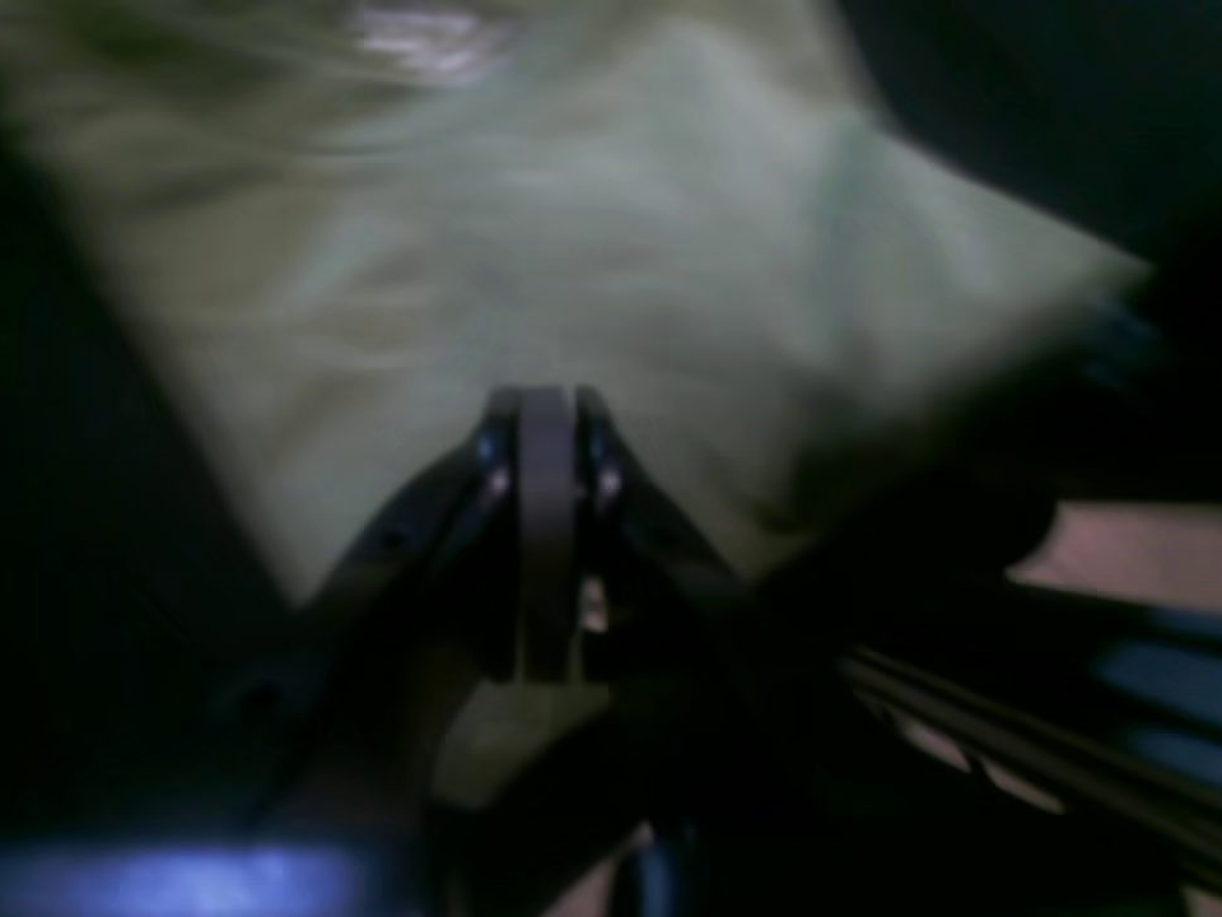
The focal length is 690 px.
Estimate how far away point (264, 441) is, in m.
0.174
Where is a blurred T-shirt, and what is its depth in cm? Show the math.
Pixel: (540, 228)
Endpoints: (113, 299), (1091, 299)
Span in pixels = 1091 - 113 = 978 px
Real span ≈ 25.8 cm
Distance from the camera = focal length · real span / span in pixels = 690 · 25.8 / 978 = 18.2 cm
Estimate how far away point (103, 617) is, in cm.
17.2
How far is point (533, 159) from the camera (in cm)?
18.4
